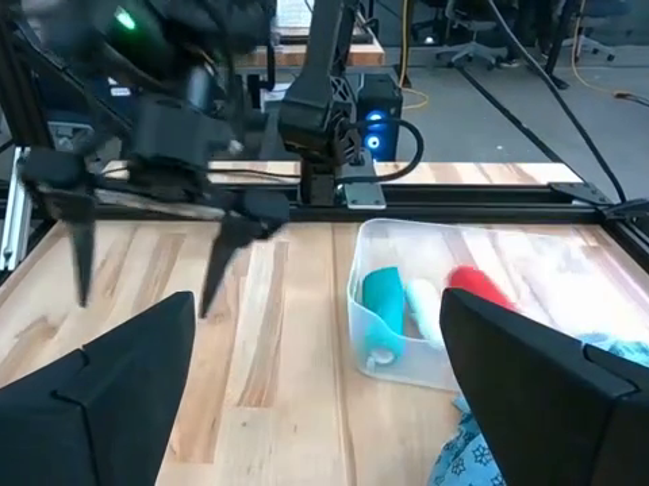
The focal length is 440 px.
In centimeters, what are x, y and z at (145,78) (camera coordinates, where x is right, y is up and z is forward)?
(-11.9, 10.9, 28.1)

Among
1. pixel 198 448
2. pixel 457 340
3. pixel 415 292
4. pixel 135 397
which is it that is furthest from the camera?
pixel 415 292

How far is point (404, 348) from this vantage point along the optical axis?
35.6cm

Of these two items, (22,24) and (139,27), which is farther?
(22,24)

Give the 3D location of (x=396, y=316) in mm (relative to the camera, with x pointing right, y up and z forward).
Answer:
(62, -64, 390)

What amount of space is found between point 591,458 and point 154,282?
46.5cm

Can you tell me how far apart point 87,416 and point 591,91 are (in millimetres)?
4827

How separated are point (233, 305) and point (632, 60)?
554.9 centimetres

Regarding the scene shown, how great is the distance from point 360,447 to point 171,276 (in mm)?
276

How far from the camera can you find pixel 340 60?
48.8cm

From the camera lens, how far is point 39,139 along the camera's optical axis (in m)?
0.51

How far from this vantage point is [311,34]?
47.7 cm

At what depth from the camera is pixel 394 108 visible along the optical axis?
7.086 feet

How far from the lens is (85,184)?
0.937 ft

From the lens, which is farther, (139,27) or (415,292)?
(415,292)

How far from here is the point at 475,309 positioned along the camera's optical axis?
0.316ft

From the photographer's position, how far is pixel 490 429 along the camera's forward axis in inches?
3.60

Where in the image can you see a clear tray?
[399,354]
